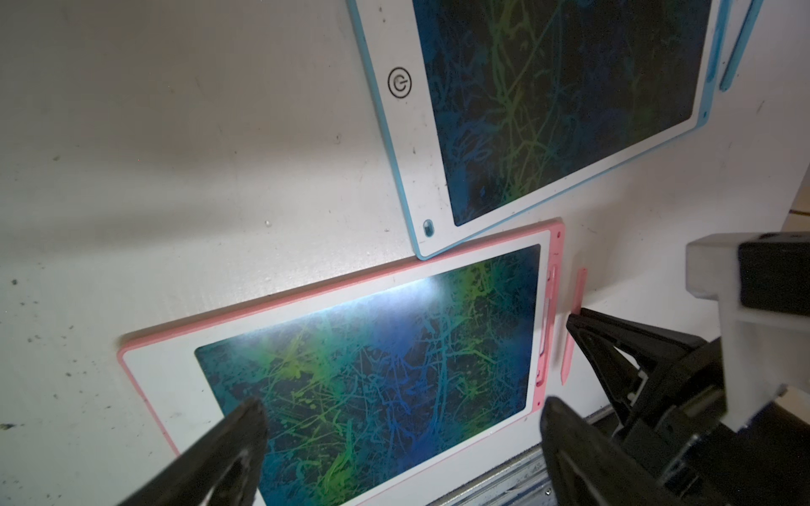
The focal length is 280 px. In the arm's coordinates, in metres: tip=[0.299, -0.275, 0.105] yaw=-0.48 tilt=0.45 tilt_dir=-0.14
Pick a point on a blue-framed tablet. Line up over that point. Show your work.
Blue-framed tablet: at (414, 144)
Where the gripper would land: (342, 295)
Error right in the picture ≈ 0.046 m
Error up in the picture ≈ 0.081 m
Picture right, in the arm's axes = (cos(yaw), sin(yaw)) = (cos(-0.48), sin(-0.48)) = (0.887, -0.462)
Picture up, in the arm's axes = (-sin(yaw), cos(yaw)) = (0.462, 0.887)
Move = error right × picture right + error up × picture up = 0.046 × (0.887, -0.462) + 0.081 × (0.462, 0.887) = (0.078, 0.051) m
Target = tip + move = (0.299, -0.275) + (0.078, 0.051) = (0.377, -0.224) m
Distance to move = √(0.078² + 0.051²) = 0.093 m
Lined up to begin with (within 0.02 m)? 0.093 ≥ 0.02, so no
